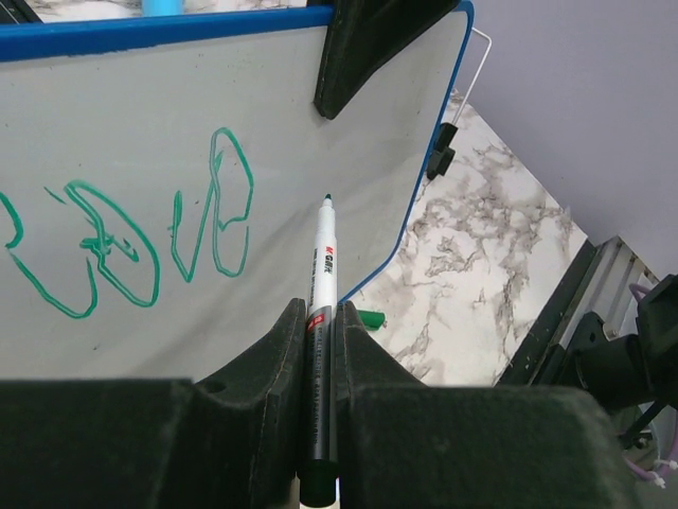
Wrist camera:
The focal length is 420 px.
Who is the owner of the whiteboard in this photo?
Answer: The photo cannot tell.
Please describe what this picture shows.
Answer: A black gripper holds a marker upright in front of a blue-edged whiteboard bearing green scribbles, with a marble-patterned surface behind it.
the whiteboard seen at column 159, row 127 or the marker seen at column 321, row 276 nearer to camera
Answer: The whiteboard
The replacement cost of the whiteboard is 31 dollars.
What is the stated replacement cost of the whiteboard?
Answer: The stated replacement cost is 31 dollars.
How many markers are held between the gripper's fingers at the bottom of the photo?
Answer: One marker.
